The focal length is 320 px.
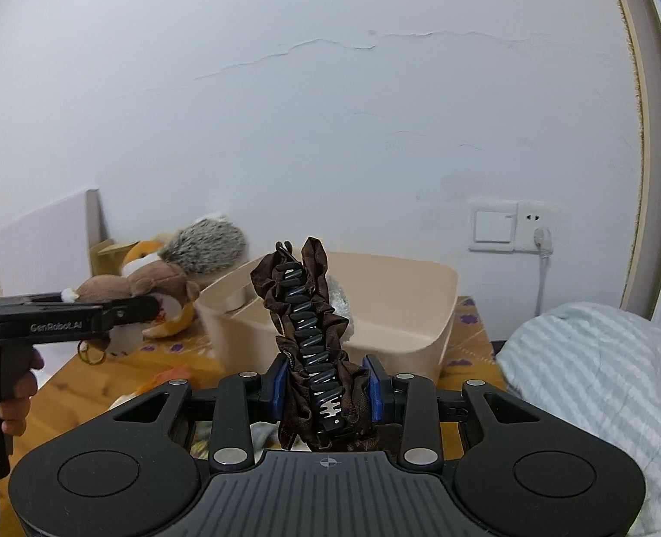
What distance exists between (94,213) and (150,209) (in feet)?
0.594

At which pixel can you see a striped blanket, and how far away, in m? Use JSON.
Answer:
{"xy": [589, 387], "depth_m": 0.276}

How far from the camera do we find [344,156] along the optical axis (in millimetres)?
514

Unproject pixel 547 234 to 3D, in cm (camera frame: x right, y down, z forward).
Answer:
(38.2, -6.6, 47.1)

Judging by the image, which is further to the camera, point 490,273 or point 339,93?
point 490,273

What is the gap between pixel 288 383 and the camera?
110 mm

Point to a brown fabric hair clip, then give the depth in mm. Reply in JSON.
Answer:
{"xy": [315, 347], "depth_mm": 119}

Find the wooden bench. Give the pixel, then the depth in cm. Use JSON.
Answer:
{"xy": [88, 382], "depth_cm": 39.5}

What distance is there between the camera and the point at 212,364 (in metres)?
0.426

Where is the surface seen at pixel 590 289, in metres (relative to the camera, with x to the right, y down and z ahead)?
(0.525, 0.032, 0.492)

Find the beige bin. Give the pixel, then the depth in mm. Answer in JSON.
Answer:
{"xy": [394, 305], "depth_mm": 457}

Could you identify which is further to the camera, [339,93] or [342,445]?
[339,93]

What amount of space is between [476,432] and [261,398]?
0.061 metres

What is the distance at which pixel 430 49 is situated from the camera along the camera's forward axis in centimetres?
41.4

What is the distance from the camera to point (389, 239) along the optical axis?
1.805 ft

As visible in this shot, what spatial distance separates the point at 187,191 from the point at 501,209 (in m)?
0.588

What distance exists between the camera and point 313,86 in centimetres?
47.5

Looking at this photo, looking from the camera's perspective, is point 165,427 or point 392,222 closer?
point 165,427

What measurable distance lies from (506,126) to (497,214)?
153 millimetres

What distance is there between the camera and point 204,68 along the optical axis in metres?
0.487

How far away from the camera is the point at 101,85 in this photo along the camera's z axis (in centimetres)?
52.4
